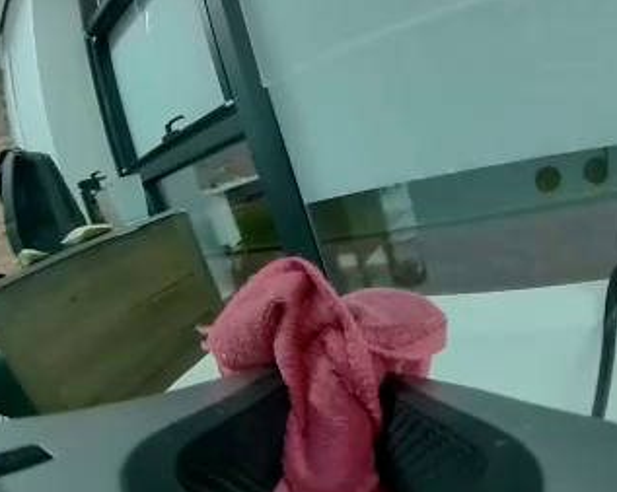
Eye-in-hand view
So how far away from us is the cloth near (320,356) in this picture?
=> 97 mm
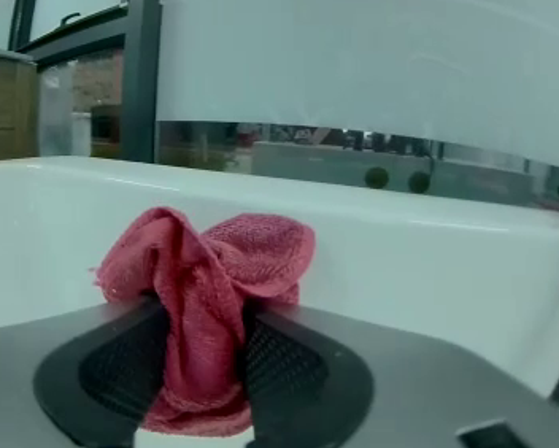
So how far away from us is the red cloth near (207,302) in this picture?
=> 88 mm
